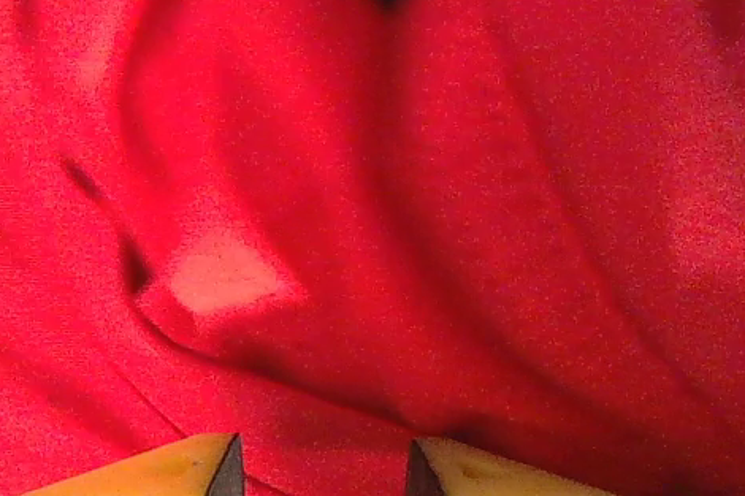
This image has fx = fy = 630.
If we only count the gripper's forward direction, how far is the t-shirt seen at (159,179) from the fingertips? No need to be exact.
That'd be 22 millimeters.
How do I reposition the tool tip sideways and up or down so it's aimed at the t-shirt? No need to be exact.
Needs 26 millimeters left and 37 millimeters up to point at the t-shirt.
